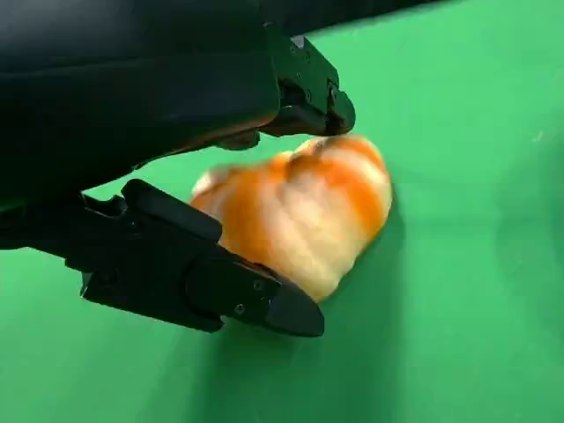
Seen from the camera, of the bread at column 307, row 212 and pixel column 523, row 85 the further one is pixel column 523, row 85.
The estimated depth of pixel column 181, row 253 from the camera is 9 centimeters.
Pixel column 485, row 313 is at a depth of 12 centimeters.
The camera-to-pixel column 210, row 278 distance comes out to 9 centimeters.
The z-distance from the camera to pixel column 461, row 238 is 14 centimeters.
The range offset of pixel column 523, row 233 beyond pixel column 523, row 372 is 3 centimeters.
